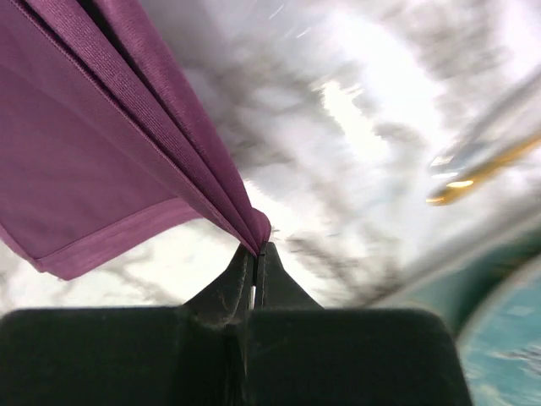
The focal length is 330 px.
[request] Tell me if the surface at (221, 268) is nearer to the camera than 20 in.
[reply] Yes
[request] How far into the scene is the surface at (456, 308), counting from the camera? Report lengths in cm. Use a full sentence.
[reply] The distance from the camera to the surface at (456, 308) is 25.1 cm.
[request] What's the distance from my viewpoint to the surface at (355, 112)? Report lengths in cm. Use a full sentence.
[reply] The estimated depth of the surface at (355, 112) from the camera is 19.8 cm.
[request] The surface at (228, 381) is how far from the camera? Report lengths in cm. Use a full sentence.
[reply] The depth of the surface at (228, 381) is 6.2 cm.
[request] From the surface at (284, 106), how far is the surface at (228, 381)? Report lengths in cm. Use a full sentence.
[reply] The distance of the surface at (284, 106) from the surface at (228, 381) is about 16.3 cm.
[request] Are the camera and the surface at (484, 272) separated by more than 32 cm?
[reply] No
